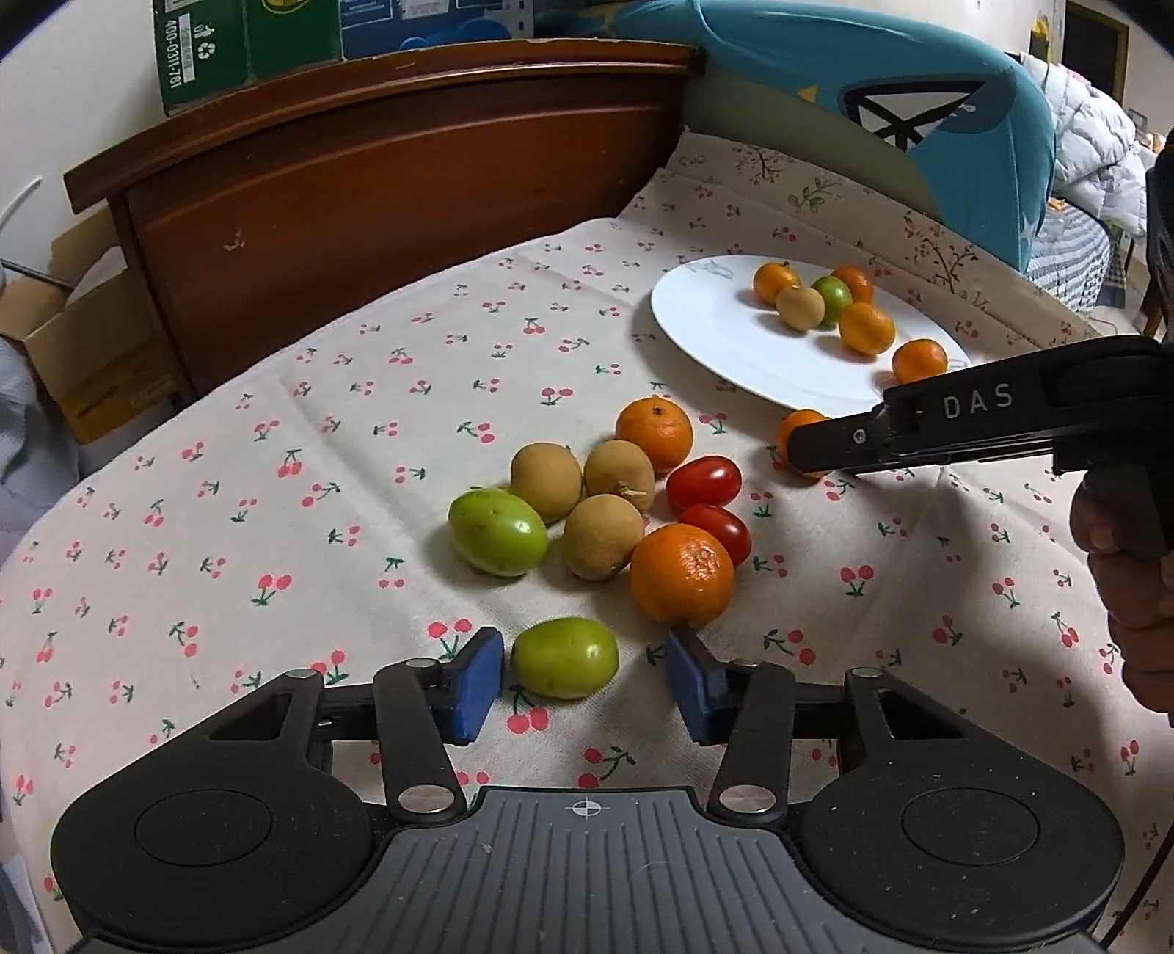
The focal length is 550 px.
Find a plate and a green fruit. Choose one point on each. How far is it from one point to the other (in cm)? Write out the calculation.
Plate: at (703, 332), depth: about 28.8 cm
Green fruit: at (564, 658), depth: about 15.0 cm
Difference in the image plane: about 15.6 cm
Depth difference = 28.8 - 15.0 = 13.8 cm
Straight-line distance = sqrt(difference in the image plane^2 + depth difference^2) = sqrt(15.6^2 + 13.8^2) = 20.8 cm
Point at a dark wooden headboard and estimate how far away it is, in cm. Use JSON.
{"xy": [405, 185], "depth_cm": 31.8}
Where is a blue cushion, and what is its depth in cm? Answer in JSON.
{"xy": [919, 111], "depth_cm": 25.1}
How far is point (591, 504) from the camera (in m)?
0.18
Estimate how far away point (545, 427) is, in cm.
24.3
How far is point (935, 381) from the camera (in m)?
0.12
